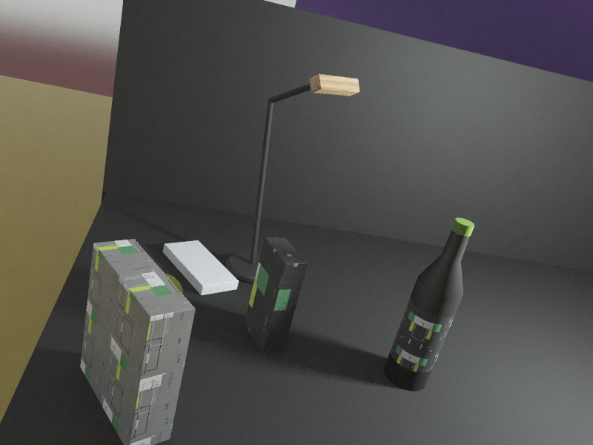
Input: depth from camera for the box at pixel 275,294
No need to be exact. Say it as you would aloud.
Output: Nine hundred twelve millimetres
Input: what is distance between the bottle at pixel 429,314 and the spot at pixel 143,440
No need to be exact. Say it as you would aloud.
Output: Four hundred sixty-two millimetres
Input: Any idea how far the spot at pixel 117,271 is from the box at pixel 275,294? No need to be exact. Say it as you would aloud.
Output: Two hundred ninety-two millimetres
Input: Between the spot at pixel 117,271 and the bottle at pixel 429,314, which is at greater depth?
Output: The bottle at pixel 429,314
Input: Is the distance from the camera to the spot at pixel 227,181 smaller than the distance from the camera to the spot at pixel 143,440?
Output: No
Input: Out of the spot at pixel 449,318 and the spot at pixel 144,289, which is closer in?
Output: The spot at pixel 144,289
